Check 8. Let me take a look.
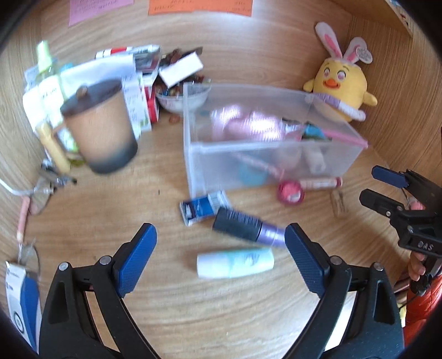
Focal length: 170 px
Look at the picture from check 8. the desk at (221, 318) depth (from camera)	11.3 cm.
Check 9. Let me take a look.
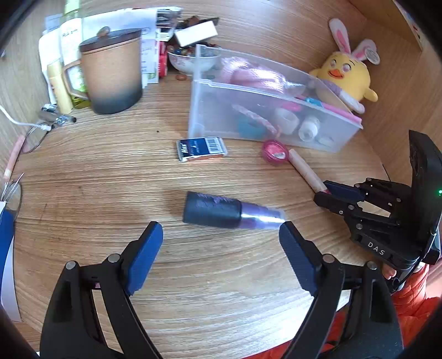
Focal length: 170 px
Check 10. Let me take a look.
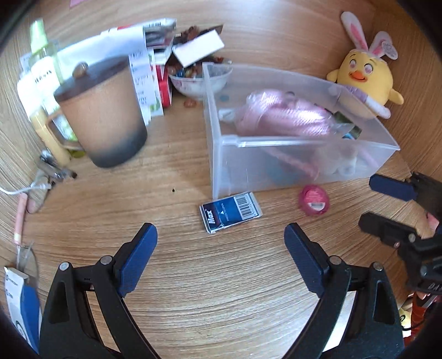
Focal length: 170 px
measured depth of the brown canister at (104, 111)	12.1 cm.
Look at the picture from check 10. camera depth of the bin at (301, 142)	10.9 cm.
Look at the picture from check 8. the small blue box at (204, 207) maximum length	5.4 cm.
